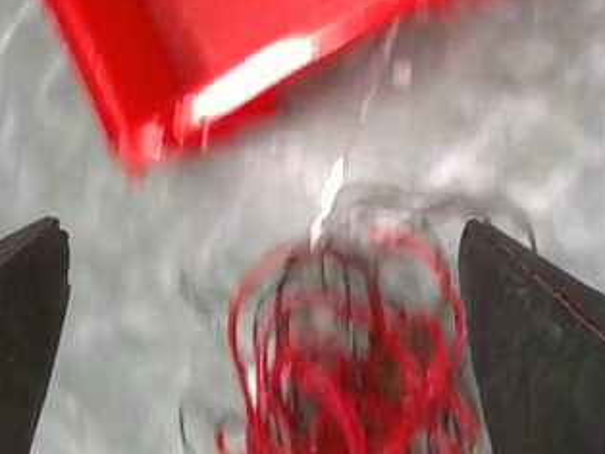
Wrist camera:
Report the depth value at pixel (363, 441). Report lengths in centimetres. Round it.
28
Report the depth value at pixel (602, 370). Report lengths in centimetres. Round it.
8
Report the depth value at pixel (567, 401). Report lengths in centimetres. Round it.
9
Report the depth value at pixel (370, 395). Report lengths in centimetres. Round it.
29
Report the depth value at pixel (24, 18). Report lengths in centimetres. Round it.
33
